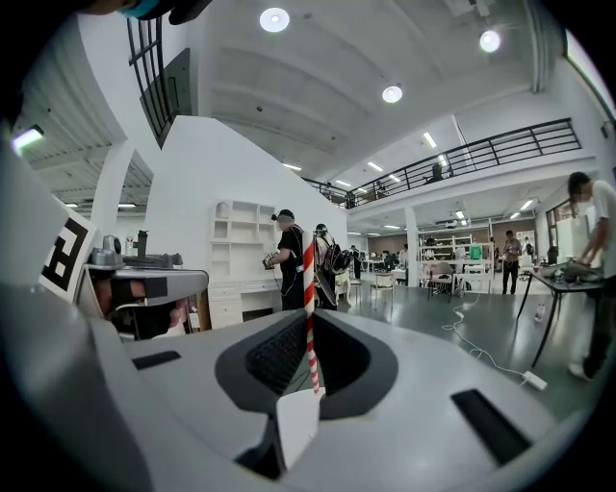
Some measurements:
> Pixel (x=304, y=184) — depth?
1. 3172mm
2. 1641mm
1. 3172mm
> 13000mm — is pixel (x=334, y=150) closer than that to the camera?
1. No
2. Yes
2. Yes
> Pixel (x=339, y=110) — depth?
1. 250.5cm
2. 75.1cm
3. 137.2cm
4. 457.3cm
4. 457.3cm
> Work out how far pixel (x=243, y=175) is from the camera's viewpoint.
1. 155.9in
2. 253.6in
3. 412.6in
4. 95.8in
4. 95.8in
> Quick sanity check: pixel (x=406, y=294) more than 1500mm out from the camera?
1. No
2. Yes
2. Yes
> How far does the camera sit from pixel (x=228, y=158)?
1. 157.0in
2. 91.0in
2. 91.0in
